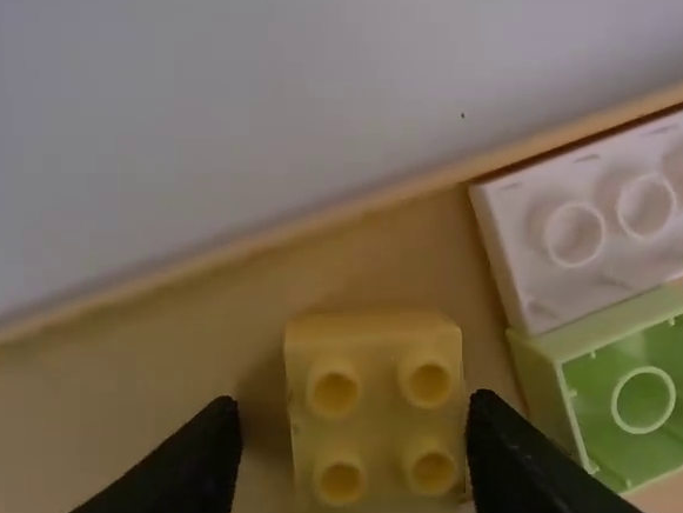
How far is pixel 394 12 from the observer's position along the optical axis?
3.76 inches

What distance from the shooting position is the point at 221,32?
9.3cm

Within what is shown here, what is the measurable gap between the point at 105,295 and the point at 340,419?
52 millimetres

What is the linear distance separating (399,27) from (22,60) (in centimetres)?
7.5

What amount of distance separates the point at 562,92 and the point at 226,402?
0.10m

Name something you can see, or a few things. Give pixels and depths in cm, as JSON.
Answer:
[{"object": "yellow four-stud brick", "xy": [379, 418], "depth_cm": 8.6}, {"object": "white brick", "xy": [610, 215], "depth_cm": 9.4}]

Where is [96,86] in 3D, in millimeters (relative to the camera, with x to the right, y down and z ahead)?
(-49, -34, 92)

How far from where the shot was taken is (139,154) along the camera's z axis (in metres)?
0.10

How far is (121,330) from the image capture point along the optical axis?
9.8 cm

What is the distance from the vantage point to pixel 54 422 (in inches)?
3.89

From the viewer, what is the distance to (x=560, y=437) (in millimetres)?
92

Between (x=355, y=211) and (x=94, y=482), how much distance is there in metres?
0.08

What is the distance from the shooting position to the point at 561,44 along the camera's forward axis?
99 millimetres

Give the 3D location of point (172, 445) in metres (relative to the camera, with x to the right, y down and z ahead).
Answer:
(-0.026, 0.029, 0.071)

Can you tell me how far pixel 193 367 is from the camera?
0.329ft
